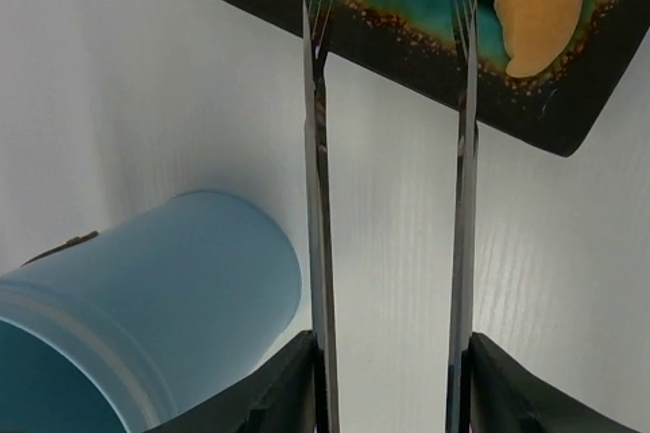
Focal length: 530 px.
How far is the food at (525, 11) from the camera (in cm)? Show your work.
True size ~ 3.5 cm
Opposite edges: (496, 11), (580, 11)
Size in pixels = 580 - 496 = 84 px
Distance = focal length * true size / size in pixels = 530 * 3.5 / 84 = 22.1 cm
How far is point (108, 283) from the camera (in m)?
0.201
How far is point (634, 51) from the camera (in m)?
0.220
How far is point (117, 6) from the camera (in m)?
0.277
